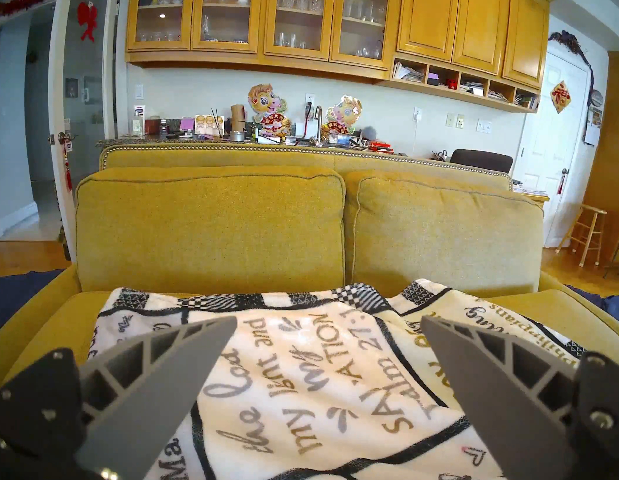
In camera coordinates, the spot at (165,389) has a depth of 7 centimetres.
The picture puts the spot at (597,193) at a depth of 250 centimetres.
The Euclidean distance from the spot at (580,385) to the spot at (324,295) measures 47 centimetres.
The actual distance between the spot at (165,389) and the spot at (119,38) is close to 256 centimetres.
The vector from the spot at (539,138) to the spot at (597,193) has a length of 107 centimetres.
